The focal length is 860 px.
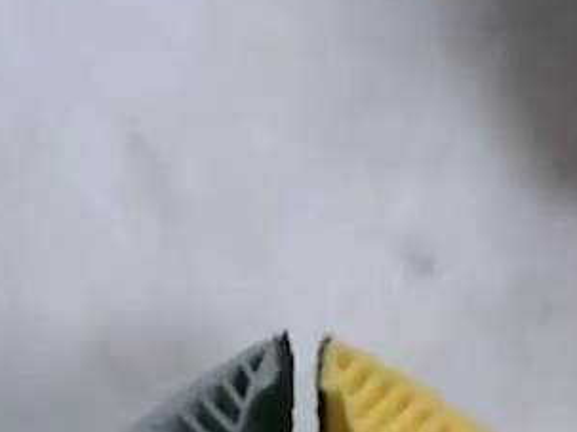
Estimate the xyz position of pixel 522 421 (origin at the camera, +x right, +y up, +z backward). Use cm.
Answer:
(4.9, -4.3, -18.0)

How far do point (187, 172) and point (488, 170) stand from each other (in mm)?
69

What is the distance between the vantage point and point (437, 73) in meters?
0.200

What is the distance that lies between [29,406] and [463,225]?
104 mm

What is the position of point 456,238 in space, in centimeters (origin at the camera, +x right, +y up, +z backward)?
(3.8, -0.5, -19.1)

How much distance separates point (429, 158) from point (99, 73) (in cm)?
8.2

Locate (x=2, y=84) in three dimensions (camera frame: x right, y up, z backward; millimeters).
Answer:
(-69, 32, -213)

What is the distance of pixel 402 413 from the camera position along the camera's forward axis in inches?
4.54

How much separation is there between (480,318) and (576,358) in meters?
0.021

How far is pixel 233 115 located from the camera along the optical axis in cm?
20.3

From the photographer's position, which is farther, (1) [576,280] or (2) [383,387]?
(1) [576,280]

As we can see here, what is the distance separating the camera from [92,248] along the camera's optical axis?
201 mm

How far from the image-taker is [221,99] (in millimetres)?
204

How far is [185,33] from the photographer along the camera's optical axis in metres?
0.209

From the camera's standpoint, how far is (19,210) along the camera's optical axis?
0.677 ft

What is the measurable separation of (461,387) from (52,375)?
3.56 inches

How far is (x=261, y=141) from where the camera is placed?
201mm

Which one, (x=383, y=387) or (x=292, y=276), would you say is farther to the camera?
(x=292, y=276)

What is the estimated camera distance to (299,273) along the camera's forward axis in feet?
0.635

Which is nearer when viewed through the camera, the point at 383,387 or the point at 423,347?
the point at 383,387

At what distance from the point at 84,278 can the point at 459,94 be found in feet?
0.316
